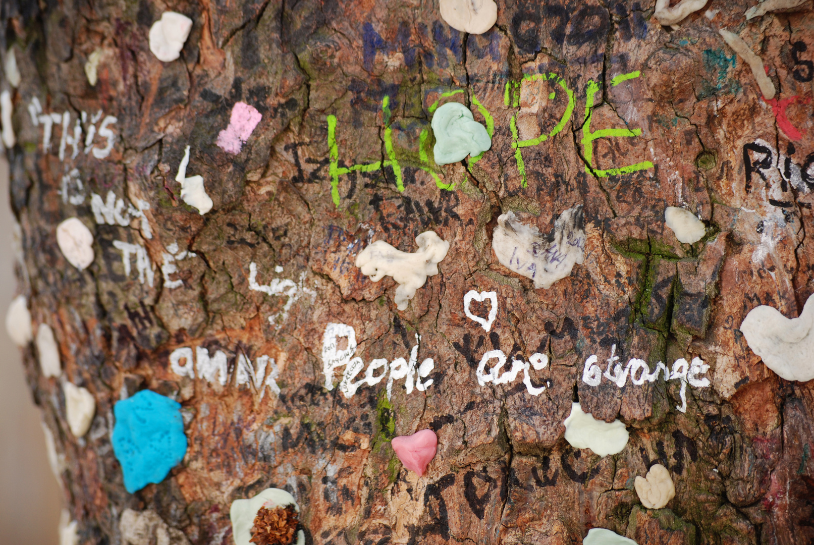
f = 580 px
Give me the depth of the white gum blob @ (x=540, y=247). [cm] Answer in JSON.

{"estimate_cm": 22.4}

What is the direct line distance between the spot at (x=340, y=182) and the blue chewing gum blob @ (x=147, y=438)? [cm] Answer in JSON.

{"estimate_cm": 12.9}

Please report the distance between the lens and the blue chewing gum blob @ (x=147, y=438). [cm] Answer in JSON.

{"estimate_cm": 23.4}

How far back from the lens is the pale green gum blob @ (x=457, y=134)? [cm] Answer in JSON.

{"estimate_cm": 22.0}

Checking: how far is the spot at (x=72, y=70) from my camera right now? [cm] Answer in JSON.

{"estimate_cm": 23.5}

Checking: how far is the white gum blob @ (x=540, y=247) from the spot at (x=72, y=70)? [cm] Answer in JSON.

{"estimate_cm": 20.1}

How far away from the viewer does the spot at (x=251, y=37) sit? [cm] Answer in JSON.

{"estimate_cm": 21.8}

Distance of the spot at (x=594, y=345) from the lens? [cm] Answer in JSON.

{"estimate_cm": 22.5}

